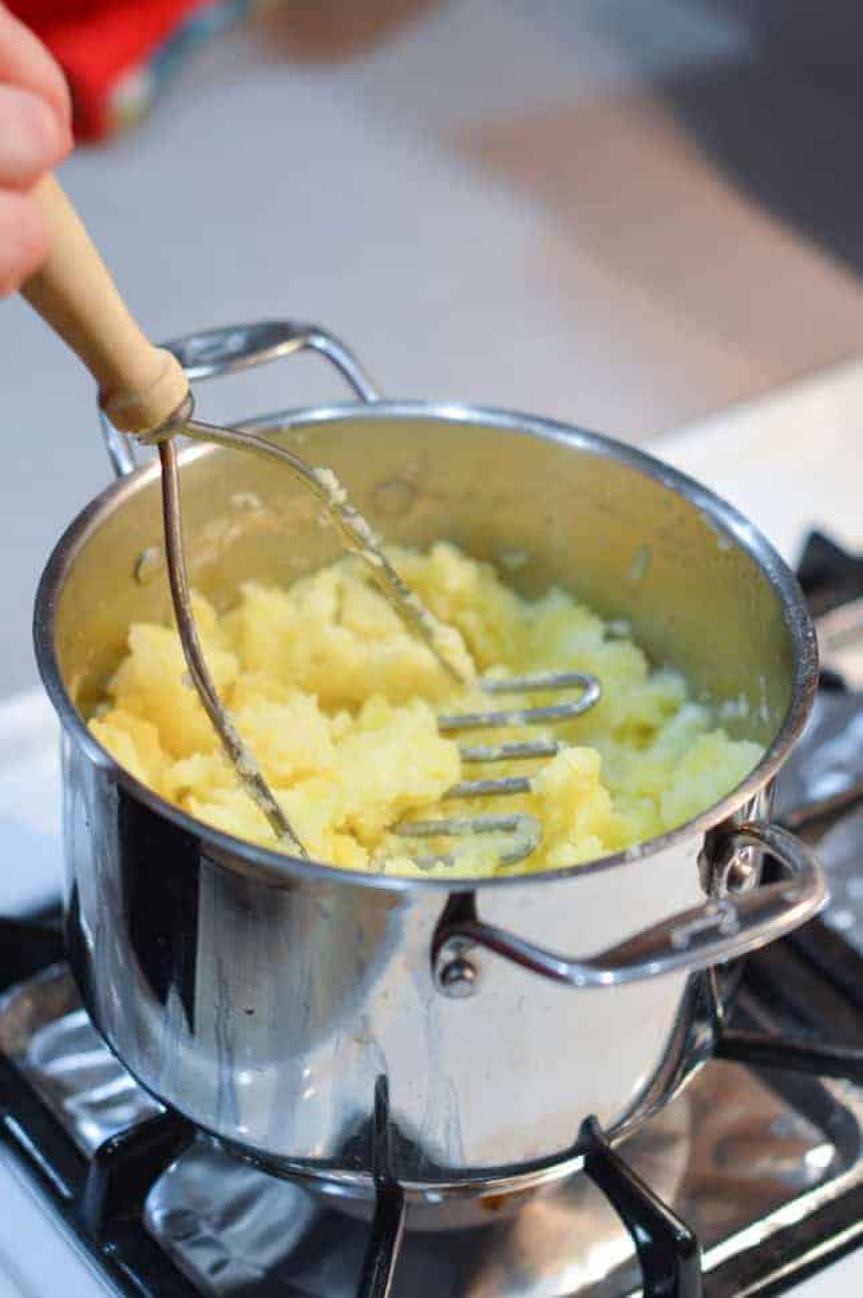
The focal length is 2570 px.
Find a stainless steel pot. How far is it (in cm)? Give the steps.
Location: (423, 953)
Edge pixels: (363, 1187), (456, 411)
Size in the image = sqrt((456 - 363)**2 + (1187 - 411)**2) = 782 px
Physical size ~ 21.5 cm
Distance = focal length * physical size / size in the image = 2570 * 21.5 / 782 = 70.7 cm
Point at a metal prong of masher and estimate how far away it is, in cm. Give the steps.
Location: (198, 660)
Edge pixels: (158, 443), (295, 853)
Size in the image = sqrt((295 - 158)**2 + (853 - 443)**2) = 432 px
Physical size ~ 12.4 cm
Distance = focal length * physical size / size in the image = 2570 * 12.4 / 432 = 73.8 cm
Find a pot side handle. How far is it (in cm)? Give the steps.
Location: (665, 937)
Edge pixels: (435, 980), (826, 886)
Size in the image = sqrt((826 - 435)**2 + (980 - 886)**2) = 402 px
Physical size ~ 10.2 cm
Distance = focal length * physical size / size in the image = 2570 * 10.2 / 402 = 65.2 cm
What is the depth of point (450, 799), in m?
0.800
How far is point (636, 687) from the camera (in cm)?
85.8
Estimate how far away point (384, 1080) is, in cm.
69.0
